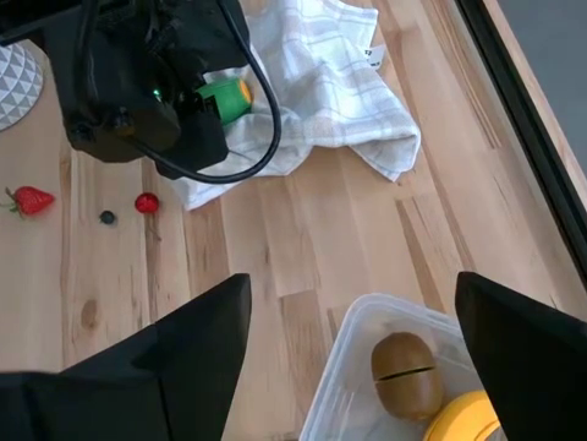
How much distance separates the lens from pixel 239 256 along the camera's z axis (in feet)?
1.35

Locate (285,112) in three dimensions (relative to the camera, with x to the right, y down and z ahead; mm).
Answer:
(-7, -109, 402)

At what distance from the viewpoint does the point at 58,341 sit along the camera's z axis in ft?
1.38

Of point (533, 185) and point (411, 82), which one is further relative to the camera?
point (411, 82)

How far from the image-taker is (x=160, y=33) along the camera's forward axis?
225 millimetres

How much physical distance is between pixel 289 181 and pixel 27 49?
400 millimetres

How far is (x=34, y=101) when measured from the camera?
53.2cm

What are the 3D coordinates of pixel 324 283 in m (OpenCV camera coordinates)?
(0.031, 0.061, 0.386)

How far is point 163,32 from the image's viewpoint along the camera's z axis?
0.738 ft

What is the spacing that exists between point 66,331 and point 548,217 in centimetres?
49.5

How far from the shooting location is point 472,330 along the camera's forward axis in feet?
0.30

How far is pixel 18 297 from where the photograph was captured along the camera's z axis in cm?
44.5

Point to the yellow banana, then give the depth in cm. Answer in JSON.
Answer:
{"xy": [466, 419], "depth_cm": 29.3}

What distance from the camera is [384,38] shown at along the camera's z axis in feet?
1.54

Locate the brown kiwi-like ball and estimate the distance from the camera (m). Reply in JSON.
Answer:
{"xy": [400, 366], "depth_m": 0.300}

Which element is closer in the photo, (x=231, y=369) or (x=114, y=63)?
(x=231, y=369)

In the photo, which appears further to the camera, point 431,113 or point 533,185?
point 431,113

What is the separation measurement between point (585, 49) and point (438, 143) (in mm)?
1369

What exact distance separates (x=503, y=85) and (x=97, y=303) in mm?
488
